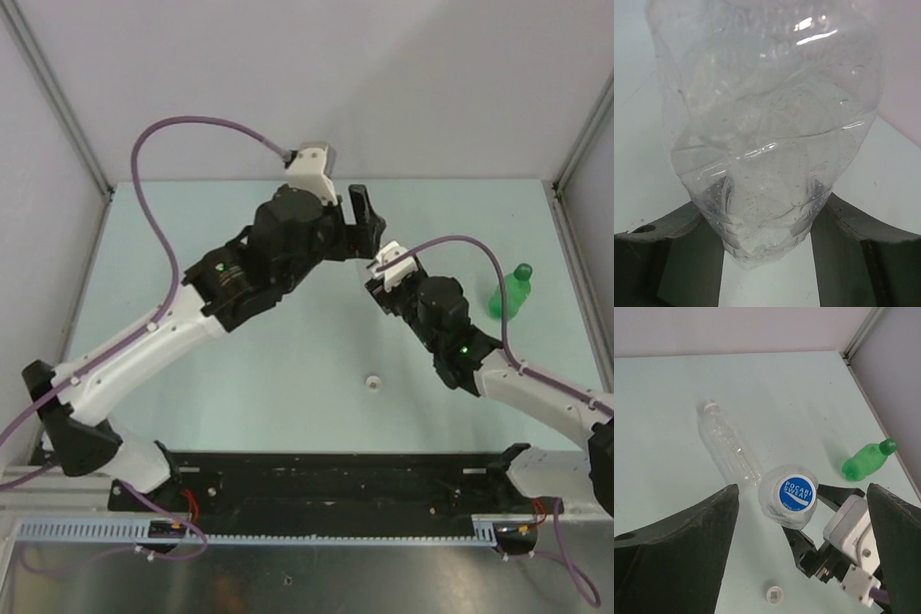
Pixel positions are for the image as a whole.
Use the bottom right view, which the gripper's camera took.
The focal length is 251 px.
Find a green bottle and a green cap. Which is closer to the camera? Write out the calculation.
Green bottle: at (866, 462), depth ≈ 55.3 cm
Green cap: at (890, 444), depth ≈ 49.7 cm
Comparison: 49.7 < 55.3
Answer: green cap
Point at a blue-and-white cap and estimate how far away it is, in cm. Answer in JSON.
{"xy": [796, 492], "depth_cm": 18.5}
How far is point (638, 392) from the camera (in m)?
0.52
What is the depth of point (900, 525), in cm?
10.0
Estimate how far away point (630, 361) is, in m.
0.54
